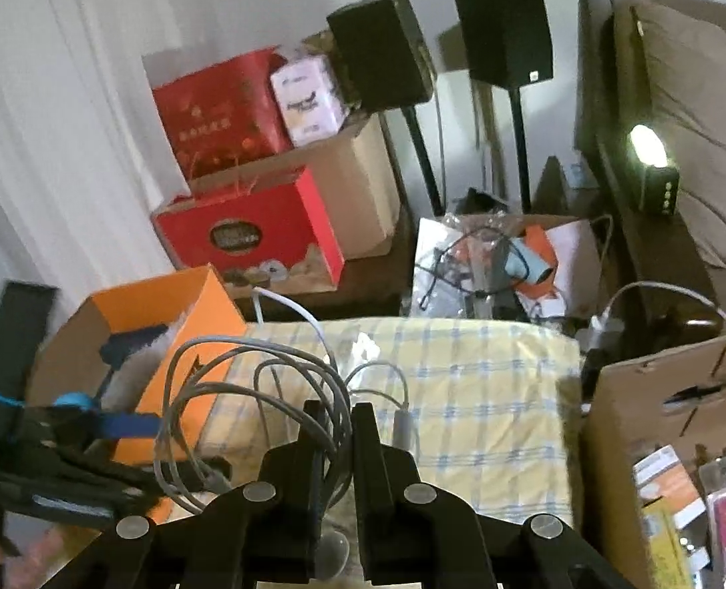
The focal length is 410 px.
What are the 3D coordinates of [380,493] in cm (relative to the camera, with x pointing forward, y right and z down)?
(7.8, 0.4, 4.1)

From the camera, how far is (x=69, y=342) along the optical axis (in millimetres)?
456

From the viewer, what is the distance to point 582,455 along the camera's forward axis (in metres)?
0.293

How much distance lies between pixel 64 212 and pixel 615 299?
0.815 metres

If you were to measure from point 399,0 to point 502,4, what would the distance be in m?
0.202

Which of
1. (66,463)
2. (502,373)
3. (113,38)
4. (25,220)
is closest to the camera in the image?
(66,463)

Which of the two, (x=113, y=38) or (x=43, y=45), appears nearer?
(x=43, y=45)

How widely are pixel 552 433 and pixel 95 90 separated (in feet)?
2.690

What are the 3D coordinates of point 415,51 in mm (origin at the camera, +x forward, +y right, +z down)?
(667, 105, -453)

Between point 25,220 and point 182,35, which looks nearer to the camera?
point 25,220

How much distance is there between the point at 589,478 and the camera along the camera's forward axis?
0.268m

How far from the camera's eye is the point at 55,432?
0.177m

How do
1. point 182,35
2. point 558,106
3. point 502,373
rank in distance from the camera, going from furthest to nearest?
point 558,106 > point 182,35 > point 502,373

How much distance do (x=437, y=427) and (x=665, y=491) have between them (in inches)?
8.58

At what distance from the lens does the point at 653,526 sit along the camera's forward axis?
0.651 feet

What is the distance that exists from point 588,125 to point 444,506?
1093mm

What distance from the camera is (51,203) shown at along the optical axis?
0.474m

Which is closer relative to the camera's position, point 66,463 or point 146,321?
point 66,463

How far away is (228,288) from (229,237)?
136 millimetres

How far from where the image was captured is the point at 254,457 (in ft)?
1.133

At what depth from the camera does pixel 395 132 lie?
100.8 centimetres

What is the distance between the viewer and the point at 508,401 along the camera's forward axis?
0.330 m

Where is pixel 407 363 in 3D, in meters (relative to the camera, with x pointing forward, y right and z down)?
(0.393, 0.043, 0.066)
